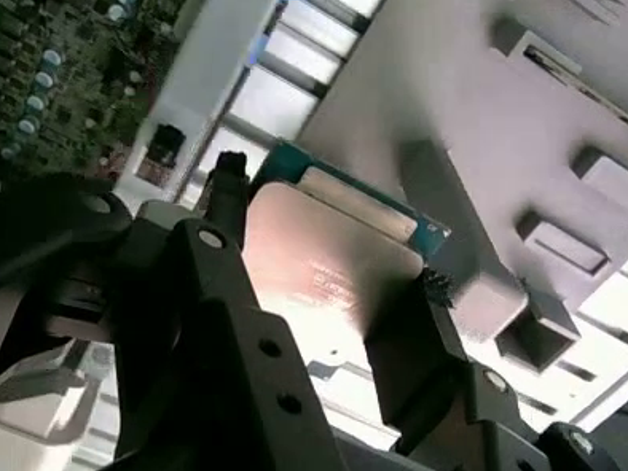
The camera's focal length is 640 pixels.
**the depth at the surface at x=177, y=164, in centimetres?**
18.9cm

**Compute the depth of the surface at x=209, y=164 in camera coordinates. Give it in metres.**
0.372m

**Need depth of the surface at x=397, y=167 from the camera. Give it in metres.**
0.371m

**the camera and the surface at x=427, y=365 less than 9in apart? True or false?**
true

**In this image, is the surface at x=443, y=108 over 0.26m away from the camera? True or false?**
true

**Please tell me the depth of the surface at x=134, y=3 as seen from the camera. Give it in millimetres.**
307mm

